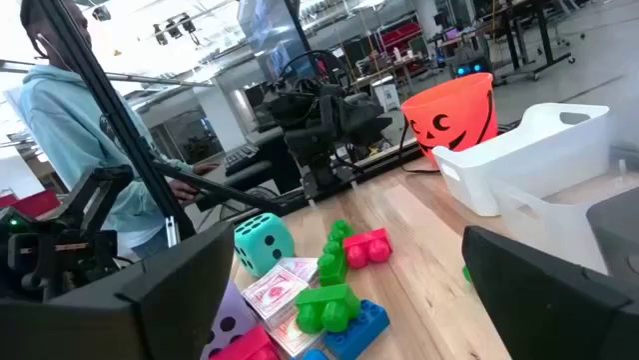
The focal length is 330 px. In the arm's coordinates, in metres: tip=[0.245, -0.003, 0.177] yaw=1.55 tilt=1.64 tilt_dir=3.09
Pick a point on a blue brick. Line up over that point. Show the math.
Blue brick: pixel (346, 344)
Spot straight below the gripper: below the image
Offset right in the image ≈ -0.058 m
Offset up in the image ≈ 0.154 m
Image right, in the arm's axes = (cos(yaw), sin(yaw)) = (cos(1.55), sin(1.55)) = (0.021, 1.000)
Image up, in the arm's axes = (-sin(yaw), cos(yaw)) = (-1.000, 0.021)
Move = offset right · image right + offset up · image up = -0.058 · (0.021, 1.000) + 0.154 · (-1.000, 0.021) = (-0.155, -0.055) m
New position = tip + move = (0.245, -0.003) + (-0.155, -0.055) = (0.090, -0.058) m
Length of the move = √((-0.155)² + (-0.055)²) = 0.164 m
Lined up before moving (within 0.02 m)? 0.164 ≥ 0.02, so no
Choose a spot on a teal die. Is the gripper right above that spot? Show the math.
Teal die: pixel (265, 245)
Spot straight below the gripper: below the image
Offset right in the image ≈ -0.169 m
Offset up in the image ≈ 0.376 m
Image right, in the arm's axes = (cos(yaw), sin(yaw)) = (cos(1.55), sin(1.55)) = (0.021, 1.000)
Image up, in the arm's axes = (-sin(yaw), cos(yaw)) = (-1.000, 0.021)
Move = offset right · image right + offset up · image up = -0.169 · (0.021, 1.000) + 0.376 · (-1.000, 0.021) = (-0.380, -0.161) m
New position = tip + move = (0.245, -0.003) + (-0.380, -0.161) = (-0.135, -0.164) m
Length of the move = √((-0.380)² + (-0.161)²) = 0.413 m
Lined up (within 0.02 m)? 0.413 ≥ 0.02, so no
